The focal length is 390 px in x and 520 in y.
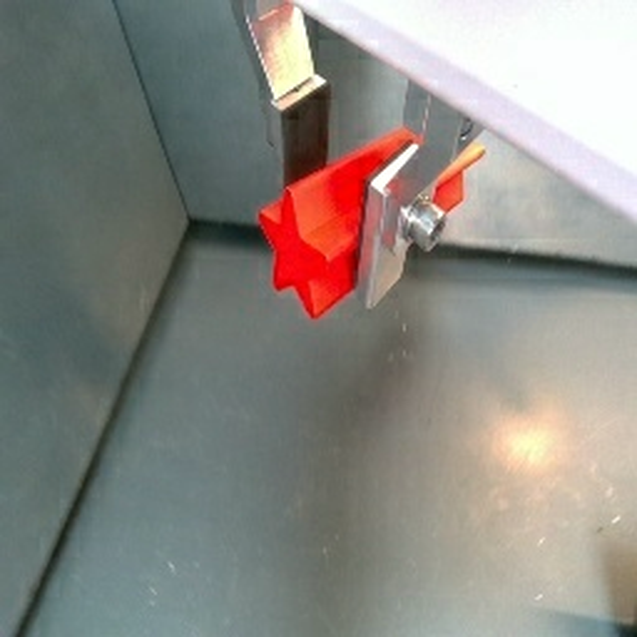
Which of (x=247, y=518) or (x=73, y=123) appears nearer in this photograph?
(x=247, y=518)

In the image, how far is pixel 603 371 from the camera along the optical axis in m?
0.191

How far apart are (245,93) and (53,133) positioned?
0.330 ft

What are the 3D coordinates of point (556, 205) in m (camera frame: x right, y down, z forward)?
(0.136, -0.048, 0.215)

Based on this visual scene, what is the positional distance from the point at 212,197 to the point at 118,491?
0.133 metres

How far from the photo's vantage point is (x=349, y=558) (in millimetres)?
149

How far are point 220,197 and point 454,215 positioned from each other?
5.39 inches

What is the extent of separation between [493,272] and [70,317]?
22.0 cm

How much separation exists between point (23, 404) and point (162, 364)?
2.35 inches

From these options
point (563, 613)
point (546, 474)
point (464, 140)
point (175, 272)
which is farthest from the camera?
point (175, 272)

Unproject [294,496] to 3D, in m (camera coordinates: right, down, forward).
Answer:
(-0.007, 0.054, 0.161)

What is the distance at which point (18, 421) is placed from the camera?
146 millimetres

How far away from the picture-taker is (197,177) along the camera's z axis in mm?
235

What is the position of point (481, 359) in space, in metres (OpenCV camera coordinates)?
(0.086, 0.014, 0.195)

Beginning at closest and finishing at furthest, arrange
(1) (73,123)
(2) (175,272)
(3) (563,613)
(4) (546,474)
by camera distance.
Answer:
1. (3) (563,613)
2. (4) (546,474)
3. (1) (73,123)
4. (2) (175,272)

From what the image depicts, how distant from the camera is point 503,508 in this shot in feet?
0.517

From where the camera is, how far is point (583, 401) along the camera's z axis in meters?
0.182

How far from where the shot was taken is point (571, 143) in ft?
0.190

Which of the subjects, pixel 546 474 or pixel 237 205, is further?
pixel 237 205

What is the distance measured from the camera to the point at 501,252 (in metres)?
0.221

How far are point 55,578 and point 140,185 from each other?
14.7cm

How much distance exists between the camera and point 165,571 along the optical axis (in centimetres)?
14.7

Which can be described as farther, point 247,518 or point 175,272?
point 175,272
